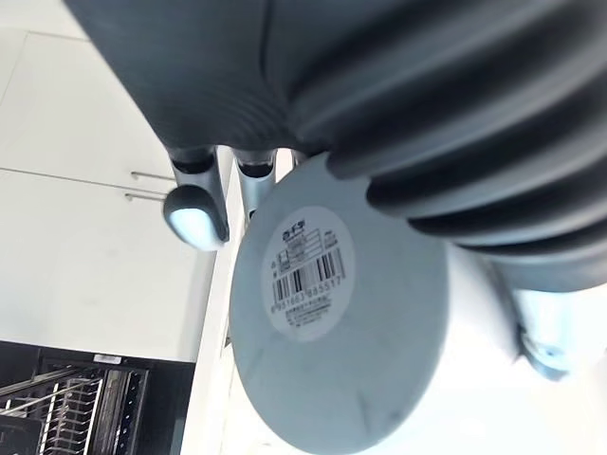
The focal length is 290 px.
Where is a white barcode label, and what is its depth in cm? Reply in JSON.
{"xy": [308, 260], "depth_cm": 9.5}
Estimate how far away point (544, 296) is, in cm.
6.7
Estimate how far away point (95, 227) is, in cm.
59.8
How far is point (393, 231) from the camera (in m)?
0.074
